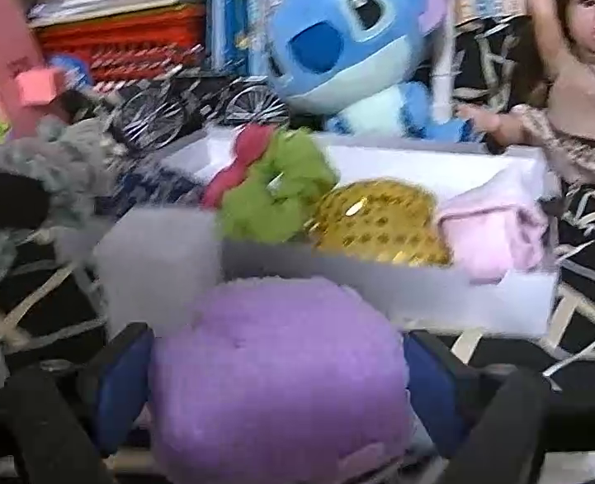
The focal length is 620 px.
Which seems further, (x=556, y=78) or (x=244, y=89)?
(x=244, y=89)

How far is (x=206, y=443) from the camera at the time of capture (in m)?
0.129

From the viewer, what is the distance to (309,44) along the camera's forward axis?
0.494 m

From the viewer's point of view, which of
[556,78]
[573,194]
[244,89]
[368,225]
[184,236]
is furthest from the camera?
[244,89]

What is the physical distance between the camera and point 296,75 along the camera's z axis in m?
0.517

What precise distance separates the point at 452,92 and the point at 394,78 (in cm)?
11.8

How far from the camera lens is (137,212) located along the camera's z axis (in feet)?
1.036

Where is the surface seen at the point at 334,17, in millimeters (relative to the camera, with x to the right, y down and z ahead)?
(31, -184, 482)

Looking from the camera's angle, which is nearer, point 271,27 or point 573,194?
point 573,194

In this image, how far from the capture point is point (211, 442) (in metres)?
0.129

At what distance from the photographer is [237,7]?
627 mm

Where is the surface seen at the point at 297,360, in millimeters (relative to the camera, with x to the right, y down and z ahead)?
(0, 27, 140)

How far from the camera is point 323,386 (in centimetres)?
13.7

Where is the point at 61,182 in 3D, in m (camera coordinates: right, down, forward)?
(-0.092, -0.022, 0.227)

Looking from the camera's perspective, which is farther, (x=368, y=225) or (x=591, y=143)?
(x=591, y=143)

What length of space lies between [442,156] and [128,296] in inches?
12.00

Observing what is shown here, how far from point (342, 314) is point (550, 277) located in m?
0.170

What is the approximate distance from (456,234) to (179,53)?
42.0 centimetres

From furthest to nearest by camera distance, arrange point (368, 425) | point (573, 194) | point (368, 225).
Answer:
point (573, 194)
point (368, 225)
point (368, 425)

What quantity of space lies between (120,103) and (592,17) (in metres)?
0.480

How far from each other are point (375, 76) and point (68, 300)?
0.311 m

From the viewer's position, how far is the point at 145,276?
0.275 meters

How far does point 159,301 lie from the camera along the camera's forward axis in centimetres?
27.7
